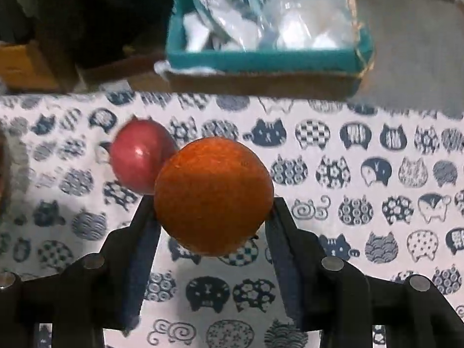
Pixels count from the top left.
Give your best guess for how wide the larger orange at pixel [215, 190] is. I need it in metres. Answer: 0.042 metres.
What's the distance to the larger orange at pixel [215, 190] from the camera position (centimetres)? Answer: 9.8 centimetres.
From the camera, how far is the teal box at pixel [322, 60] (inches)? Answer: 18.4 inches.
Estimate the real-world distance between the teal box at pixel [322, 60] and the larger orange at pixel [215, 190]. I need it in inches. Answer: 17.0 inches.
